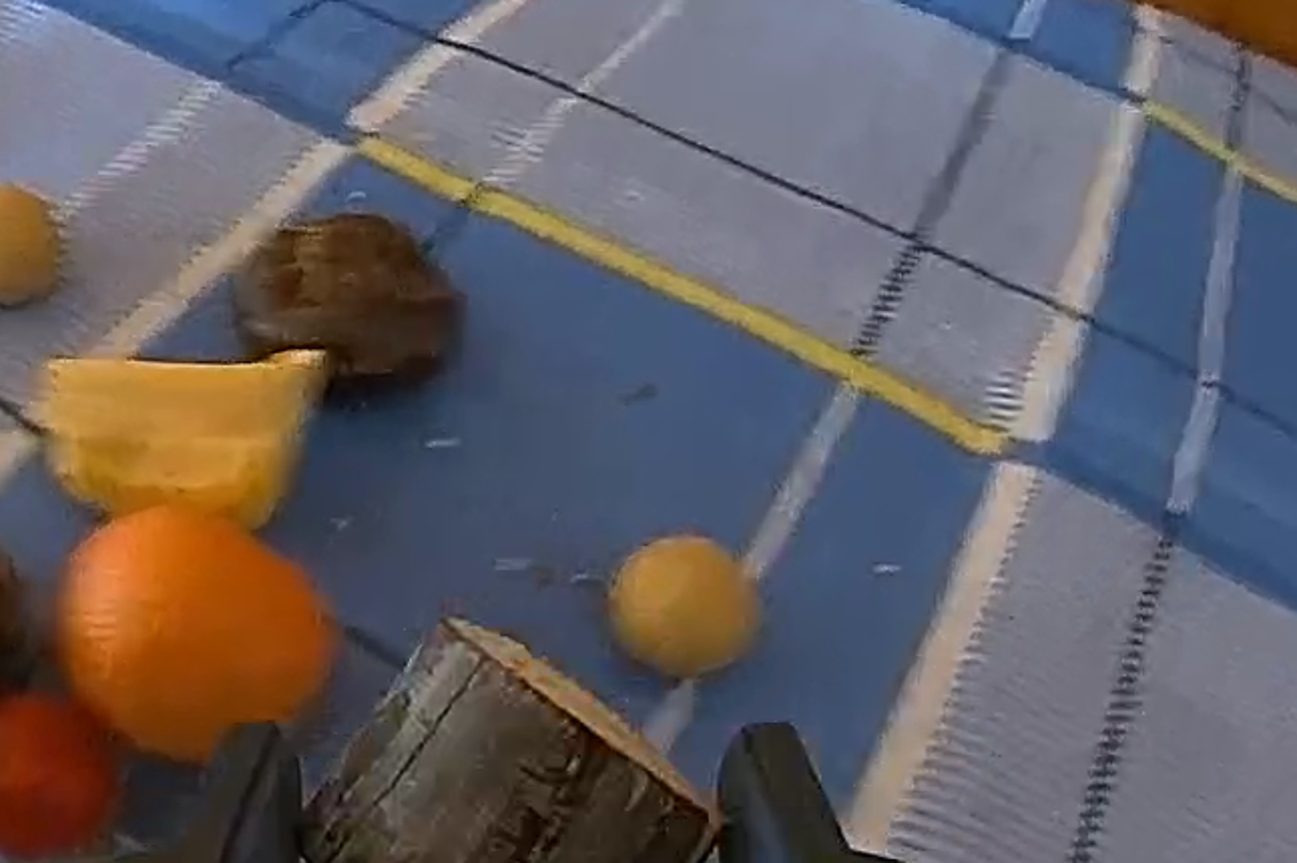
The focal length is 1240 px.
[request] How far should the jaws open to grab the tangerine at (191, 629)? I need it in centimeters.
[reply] about 3.9 centimeters
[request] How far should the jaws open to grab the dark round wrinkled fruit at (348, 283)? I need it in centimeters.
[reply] about 4.4 centimeters
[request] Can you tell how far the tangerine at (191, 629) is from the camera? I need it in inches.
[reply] about 6.8 inches
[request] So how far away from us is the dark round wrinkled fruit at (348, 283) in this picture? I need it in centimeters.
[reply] about 23.6 centimeters
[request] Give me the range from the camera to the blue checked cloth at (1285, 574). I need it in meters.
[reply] about 0.231 meters
